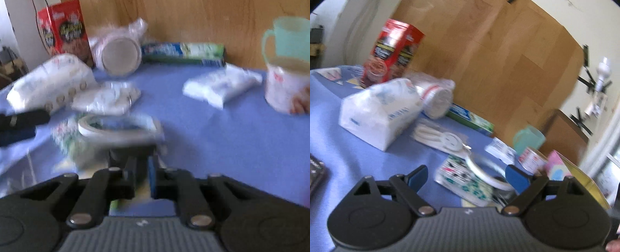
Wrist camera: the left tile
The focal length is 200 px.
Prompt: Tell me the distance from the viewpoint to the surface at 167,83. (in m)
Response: 0.336 metres

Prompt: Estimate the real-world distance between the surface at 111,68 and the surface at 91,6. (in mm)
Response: 279 millimetres

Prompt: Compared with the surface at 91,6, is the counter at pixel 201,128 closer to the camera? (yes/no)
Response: yes

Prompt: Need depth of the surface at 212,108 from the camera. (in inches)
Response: 10.0 inches

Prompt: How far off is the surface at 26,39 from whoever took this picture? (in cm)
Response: 58.5 centimetres

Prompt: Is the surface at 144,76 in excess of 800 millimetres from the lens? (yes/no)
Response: no

